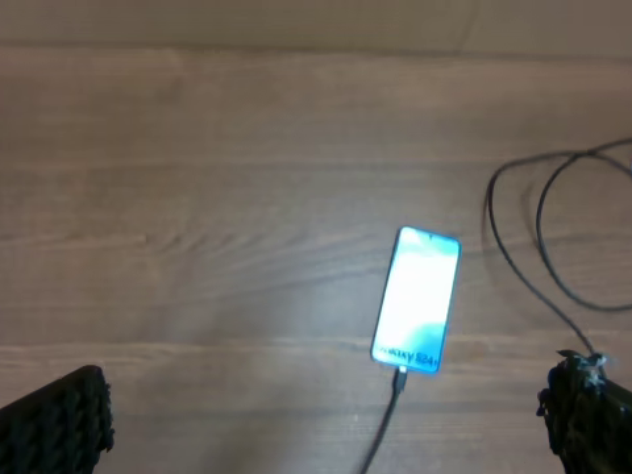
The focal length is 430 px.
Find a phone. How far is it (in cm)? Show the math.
Location: (410, 337)
Endpoints: (403, 367), (433, 233)
Span in the image = √((433 - 403)² + (367 - 233)²) = 137 px
Actual span ≈ 15.7 cm
Distance from the camera = focal length · actual span / span in the image = 430 · 15.7 / 137 = 49.3 cm
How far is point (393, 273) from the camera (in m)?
0.490
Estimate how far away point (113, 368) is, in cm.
44.8
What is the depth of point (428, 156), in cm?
54.2
